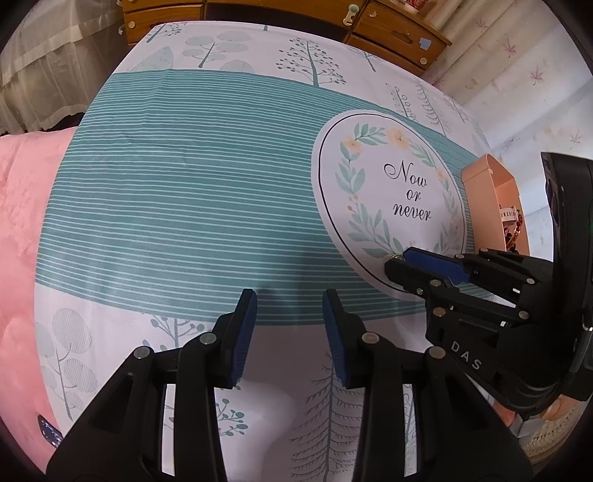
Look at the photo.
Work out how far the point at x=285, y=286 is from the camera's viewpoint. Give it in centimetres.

approx. 14.8 cm

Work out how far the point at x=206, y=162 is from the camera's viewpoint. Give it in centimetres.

approx. 15.7 cm

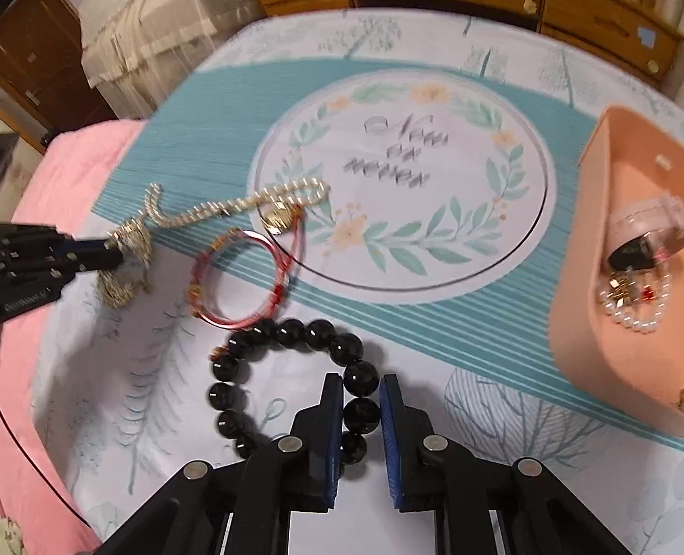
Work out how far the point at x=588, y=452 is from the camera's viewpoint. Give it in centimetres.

approx. 9.9 cm

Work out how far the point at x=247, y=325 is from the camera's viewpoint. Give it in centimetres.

approx. 16.2 cm

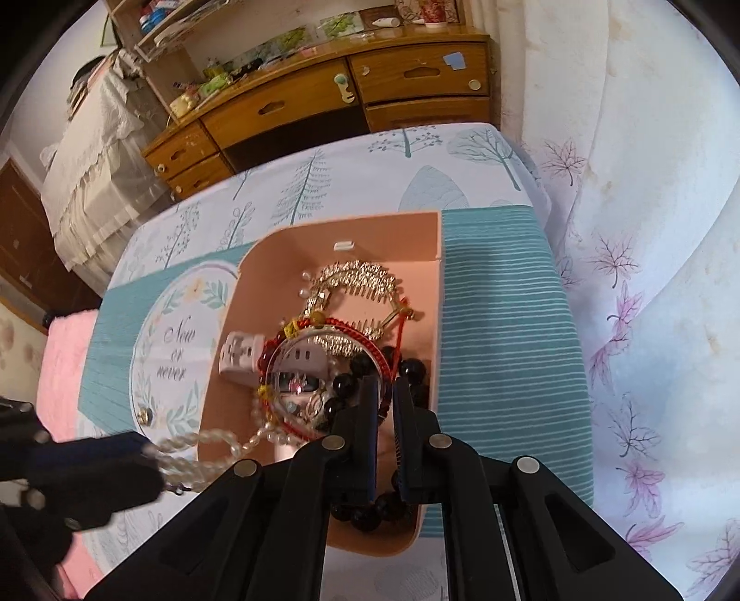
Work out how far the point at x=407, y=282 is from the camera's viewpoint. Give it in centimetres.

approx. 19.4 cm

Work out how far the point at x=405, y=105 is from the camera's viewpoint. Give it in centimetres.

approx. 59.5 cm

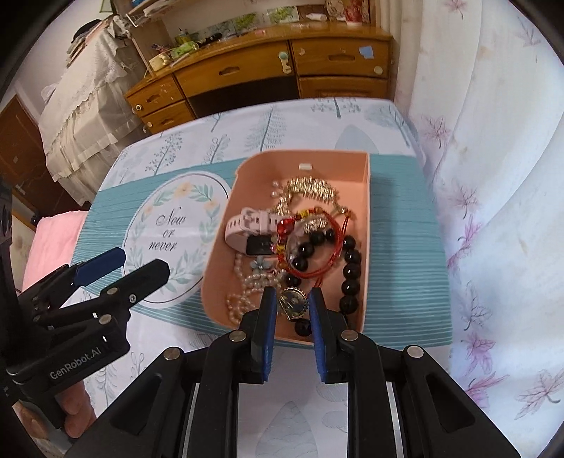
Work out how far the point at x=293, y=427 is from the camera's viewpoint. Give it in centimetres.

approx. 14.3 cm

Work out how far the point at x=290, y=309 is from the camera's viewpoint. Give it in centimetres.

approx. 13.0 cm

